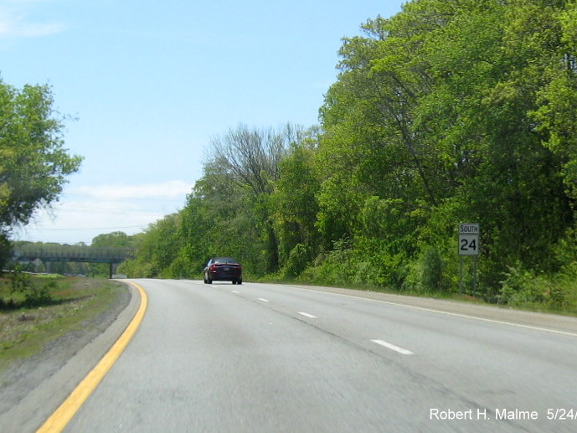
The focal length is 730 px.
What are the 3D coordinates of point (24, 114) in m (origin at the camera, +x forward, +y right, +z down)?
(45.04, -16.28, -6.30)

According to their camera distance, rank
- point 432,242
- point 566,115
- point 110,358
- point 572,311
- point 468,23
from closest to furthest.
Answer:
1. point 110,358
2. point 572,311
3. point 566,115
4. point 468,23
5. point 432,242

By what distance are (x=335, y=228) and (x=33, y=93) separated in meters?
25.0

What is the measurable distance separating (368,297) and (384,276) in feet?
45.5

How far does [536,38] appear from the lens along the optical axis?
27.4m

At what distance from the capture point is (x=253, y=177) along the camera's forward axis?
70519 millimetres

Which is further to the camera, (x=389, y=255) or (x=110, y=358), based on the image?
(x=389, y=255)

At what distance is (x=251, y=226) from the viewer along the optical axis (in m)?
69.2

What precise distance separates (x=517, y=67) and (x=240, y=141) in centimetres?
4335

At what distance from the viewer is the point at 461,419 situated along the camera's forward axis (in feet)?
21.6

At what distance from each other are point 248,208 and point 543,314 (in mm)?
49542

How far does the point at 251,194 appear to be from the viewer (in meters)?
69.0

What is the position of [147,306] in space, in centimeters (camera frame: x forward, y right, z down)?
(2329, -448, 285)

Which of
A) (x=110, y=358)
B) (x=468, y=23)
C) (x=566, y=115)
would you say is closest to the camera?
(x=110, y=358)

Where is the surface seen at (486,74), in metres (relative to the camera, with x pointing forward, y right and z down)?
(30.03, 8.09, -5.77)

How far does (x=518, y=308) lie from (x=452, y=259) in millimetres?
10942

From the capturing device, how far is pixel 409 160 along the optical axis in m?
42.1

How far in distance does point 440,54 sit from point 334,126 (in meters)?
15.0

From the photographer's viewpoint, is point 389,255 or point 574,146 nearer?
point 574,146

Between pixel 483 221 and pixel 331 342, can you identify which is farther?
pixel 483 221

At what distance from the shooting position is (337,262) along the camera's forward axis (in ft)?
172

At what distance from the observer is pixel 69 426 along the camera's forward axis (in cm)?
627

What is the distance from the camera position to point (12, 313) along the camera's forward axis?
28183 mm
